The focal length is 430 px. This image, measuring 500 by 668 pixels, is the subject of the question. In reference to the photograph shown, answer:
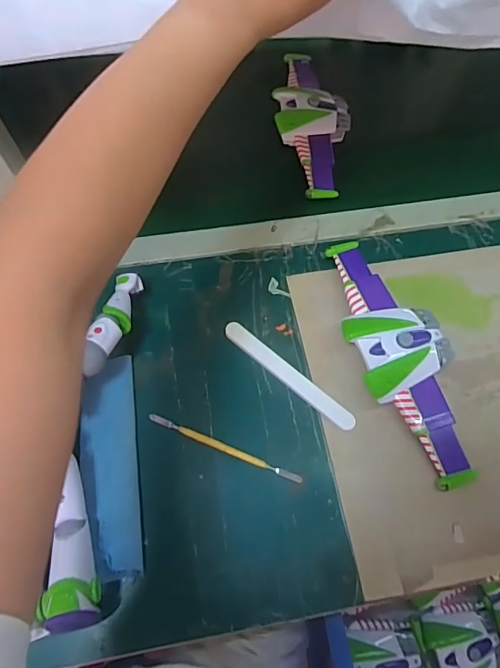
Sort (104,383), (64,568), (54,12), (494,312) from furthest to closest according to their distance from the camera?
(494,312)
(104,383)
(64,568)
(54,12)

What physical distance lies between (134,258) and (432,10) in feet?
1.255

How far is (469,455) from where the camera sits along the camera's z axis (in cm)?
43.8

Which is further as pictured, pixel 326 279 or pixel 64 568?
pixel 326 279

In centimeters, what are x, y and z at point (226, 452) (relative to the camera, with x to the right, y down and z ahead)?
(-2.4, 12.1, 44.4)

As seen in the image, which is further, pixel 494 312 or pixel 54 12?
pixel 494 312

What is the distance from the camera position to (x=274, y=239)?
0.556 meters

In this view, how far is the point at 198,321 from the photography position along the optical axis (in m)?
0.506

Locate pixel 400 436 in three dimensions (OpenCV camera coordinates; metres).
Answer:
(0.154, 0.105, 0.444)

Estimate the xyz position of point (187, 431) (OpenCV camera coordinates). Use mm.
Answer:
(-66, 101, 453)

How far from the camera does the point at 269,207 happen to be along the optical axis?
0.614m

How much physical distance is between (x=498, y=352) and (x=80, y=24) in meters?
0.503

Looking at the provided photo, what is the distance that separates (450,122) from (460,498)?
1.005 meters

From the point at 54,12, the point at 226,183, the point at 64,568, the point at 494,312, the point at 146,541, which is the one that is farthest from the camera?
the point at 226,183

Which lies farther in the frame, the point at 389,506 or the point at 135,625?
the point at 389,506

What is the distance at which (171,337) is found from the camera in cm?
49.7

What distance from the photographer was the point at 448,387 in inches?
18.69

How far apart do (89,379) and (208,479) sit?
0.543 ft

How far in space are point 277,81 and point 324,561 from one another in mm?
644

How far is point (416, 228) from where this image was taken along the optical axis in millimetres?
569

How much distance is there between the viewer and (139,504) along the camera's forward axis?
423mm

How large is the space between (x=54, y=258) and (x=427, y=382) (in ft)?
1.290

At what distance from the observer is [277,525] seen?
0.421 metres
